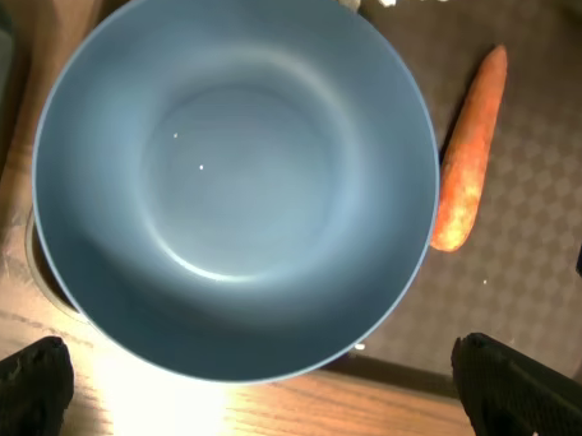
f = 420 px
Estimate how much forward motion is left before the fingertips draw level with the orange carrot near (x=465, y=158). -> 6.7 inches.
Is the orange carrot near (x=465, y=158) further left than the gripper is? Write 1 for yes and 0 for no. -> 0
